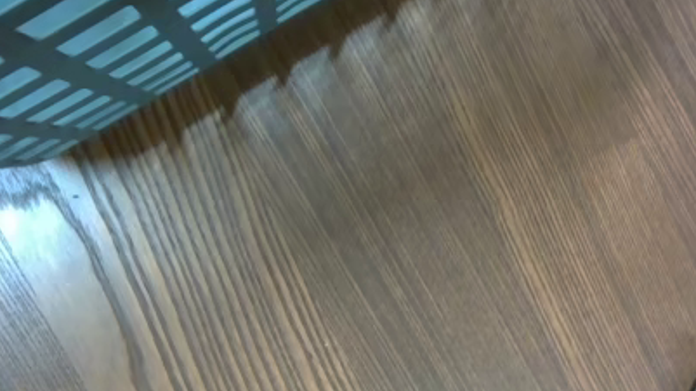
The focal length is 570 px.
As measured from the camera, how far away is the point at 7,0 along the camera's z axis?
14.0 centimetres

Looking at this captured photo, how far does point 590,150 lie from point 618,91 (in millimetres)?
40

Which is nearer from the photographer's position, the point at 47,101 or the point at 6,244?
the point at 47,101

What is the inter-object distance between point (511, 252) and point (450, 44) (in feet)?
0.432

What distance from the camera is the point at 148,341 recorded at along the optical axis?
0.335 m

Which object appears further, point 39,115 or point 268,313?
point 268,313

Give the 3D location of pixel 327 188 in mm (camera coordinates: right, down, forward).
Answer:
(-13, -4, 343)

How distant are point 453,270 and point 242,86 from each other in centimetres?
17.0

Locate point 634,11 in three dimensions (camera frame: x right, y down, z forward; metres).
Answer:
(0.174, -0.112, 0.355)

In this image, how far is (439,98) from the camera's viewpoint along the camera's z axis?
13.68 inches

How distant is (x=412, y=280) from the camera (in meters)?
0.343

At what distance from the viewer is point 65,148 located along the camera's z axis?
1.013ft

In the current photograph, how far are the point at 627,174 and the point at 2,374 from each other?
15.86 inches

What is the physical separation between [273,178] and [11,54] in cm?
19.4

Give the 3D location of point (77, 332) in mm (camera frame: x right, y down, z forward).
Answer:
(-165, 84, 333)

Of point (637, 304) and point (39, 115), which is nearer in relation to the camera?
point (39, 115)

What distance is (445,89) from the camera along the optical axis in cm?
34.8

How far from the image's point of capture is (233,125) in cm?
34.1

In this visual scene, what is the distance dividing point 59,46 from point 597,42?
1.001 feet

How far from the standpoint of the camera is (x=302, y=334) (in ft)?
1.112

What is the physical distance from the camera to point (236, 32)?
272 millimetres
